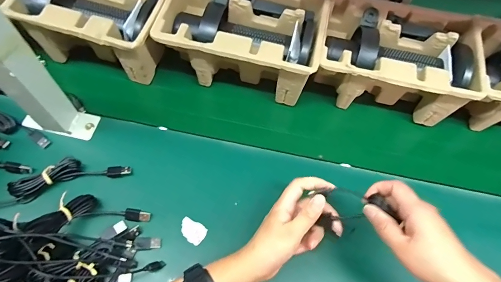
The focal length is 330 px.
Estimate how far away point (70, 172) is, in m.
0.424
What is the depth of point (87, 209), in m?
0.396
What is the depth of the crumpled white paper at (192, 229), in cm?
42.5
